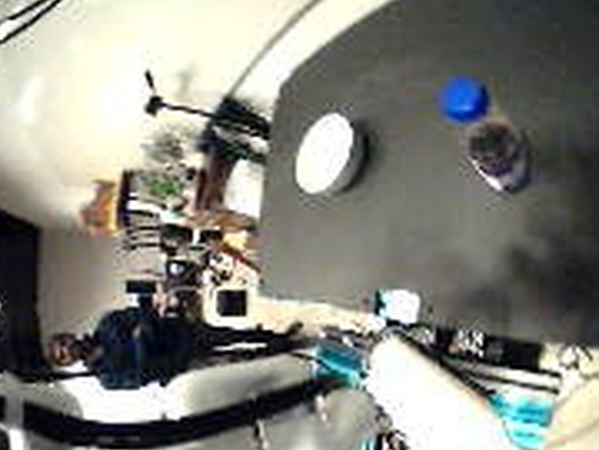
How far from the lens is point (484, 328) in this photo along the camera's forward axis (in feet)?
0.94

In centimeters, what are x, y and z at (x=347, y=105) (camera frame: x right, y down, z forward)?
(12.0, -33.5, 68.9)

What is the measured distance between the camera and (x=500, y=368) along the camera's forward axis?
0.31m

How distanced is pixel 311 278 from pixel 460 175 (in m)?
0.43

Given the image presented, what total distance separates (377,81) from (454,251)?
1.572ft

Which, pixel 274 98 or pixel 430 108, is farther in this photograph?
pixel 274 98

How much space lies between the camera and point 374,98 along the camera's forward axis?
0.60 metres

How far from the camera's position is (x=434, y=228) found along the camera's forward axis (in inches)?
15.75

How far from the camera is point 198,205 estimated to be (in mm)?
1719

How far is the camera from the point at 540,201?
0.861ft

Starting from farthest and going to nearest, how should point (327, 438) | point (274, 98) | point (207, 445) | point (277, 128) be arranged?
point (274, 98)
point (277, 128)
point (327, 438)
point (207, 445)

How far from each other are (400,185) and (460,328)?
11.44 inches

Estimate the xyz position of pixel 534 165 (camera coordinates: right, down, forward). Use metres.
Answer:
(0.329, -0.109, 0.279)

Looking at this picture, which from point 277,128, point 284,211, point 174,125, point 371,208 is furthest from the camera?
point 174,125

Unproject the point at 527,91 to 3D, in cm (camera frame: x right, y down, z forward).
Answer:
(34.9, -24.7, 30.1)

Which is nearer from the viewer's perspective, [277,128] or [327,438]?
[327,438]

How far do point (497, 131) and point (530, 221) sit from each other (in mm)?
163

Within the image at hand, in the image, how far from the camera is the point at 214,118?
131.9 cm

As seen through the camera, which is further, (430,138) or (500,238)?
(430,138)

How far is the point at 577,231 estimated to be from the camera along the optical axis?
212 mm

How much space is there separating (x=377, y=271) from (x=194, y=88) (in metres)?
1.29

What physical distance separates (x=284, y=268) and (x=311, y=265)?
13.6 cm

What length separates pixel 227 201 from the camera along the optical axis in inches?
67.32
